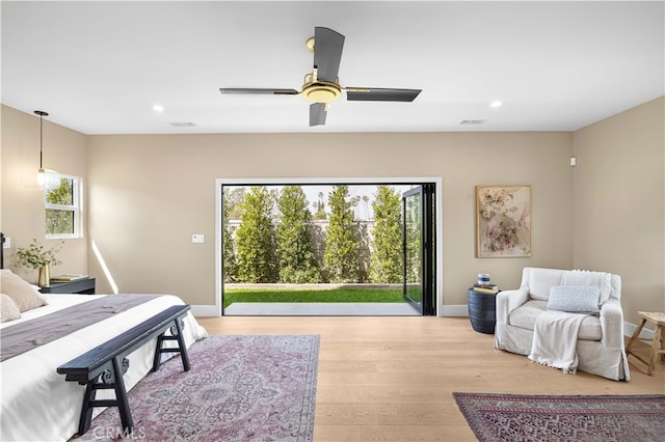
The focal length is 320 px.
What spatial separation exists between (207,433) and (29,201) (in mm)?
3660

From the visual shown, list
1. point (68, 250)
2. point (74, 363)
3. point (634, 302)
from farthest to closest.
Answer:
point (68, 250) > point (634, 302) > point (74, 363)

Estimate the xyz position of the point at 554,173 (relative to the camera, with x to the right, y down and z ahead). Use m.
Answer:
(3.16, -0.67, 4.55)

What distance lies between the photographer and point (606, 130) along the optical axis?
4.00 meters

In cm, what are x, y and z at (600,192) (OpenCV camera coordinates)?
(344, -37, 410)

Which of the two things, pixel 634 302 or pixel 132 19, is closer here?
pixel 132 19

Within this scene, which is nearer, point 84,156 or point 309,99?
point 309,99

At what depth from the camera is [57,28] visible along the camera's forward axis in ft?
6.98

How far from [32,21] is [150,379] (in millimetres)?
2727

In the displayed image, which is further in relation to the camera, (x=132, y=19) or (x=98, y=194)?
(x=98, y=194)

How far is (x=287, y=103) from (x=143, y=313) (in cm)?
248

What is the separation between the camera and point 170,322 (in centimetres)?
277

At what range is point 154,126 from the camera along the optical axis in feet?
14.0

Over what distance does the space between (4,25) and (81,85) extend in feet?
3.08

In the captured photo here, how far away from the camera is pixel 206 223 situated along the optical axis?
4.63 metres

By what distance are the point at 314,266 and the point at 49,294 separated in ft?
14.8

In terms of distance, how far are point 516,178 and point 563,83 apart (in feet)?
5.79

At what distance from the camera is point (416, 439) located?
1980 millimetres

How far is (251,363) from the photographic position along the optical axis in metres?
3.02

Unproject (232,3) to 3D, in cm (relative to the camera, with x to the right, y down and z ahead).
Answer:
(-60, -130, 190)

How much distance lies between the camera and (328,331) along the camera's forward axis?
3.99 metres

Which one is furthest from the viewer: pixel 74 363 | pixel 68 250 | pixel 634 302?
pixel 68 250

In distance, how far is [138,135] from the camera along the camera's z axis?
4.65 metres
